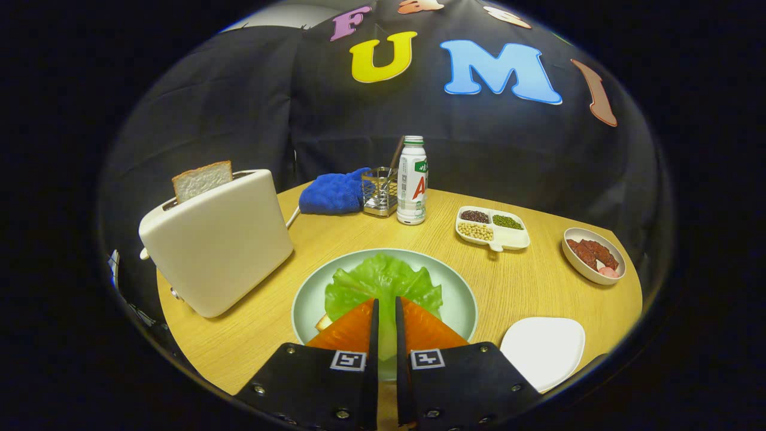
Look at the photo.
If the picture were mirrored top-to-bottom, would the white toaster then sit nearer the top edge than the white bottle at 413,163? Yes
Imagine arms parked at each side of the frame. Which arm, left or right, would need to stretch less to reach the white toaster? Left
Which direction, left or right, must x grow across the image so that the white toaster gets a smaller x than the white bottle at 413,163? Right
